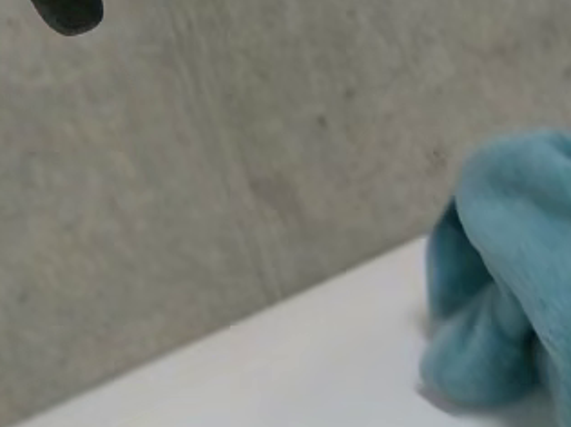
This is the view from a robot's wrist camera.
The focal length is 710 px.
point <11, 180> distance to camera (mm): 609
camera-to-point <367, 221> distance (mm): 727
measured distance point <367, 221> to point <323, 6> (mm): 219
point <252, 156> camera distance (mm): 677
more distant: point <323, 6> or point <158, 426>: point <323, 6>
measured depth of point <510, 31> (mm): 759
